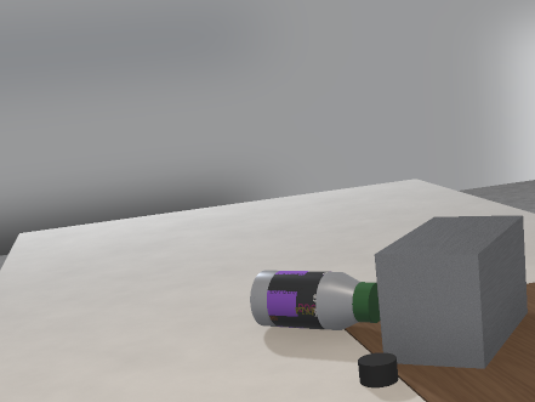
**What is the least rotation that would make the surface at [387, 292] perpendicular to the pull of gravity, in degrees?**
90

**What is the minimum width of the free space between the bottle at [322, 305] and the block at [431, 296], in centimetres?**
3

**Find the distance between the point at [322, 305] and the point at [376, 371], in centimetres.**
11

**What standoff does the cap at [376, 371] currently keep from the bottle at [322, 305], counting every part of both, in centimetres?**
7

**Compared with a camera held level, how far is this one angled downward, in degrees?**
8

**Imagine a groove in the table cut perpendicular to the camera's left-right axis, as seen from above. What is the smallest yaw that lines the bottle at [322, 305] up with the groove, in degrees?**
57

